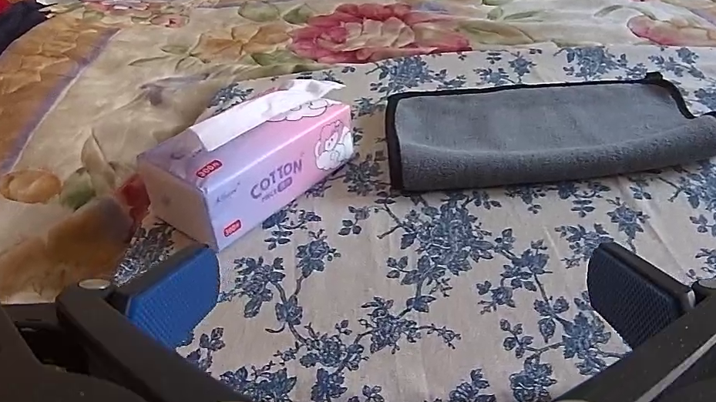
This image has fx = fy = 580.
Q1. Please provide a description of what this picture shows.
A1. The picture shows a pink and purple pack of tissues and a folded grey cloth with black edging lying on a blue-flowered fabric over a colourful floral cover, with the open jaws of a gripper in the foreground.

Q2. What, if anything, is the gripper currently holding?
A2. The gripper is not holding anything.

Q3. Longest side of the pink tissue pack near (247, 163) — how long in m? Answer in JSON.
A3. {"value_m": 0.18}

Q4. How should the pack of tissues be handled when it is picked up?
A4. It should be gripped gently by its sides so that the soft pack is not crushed.

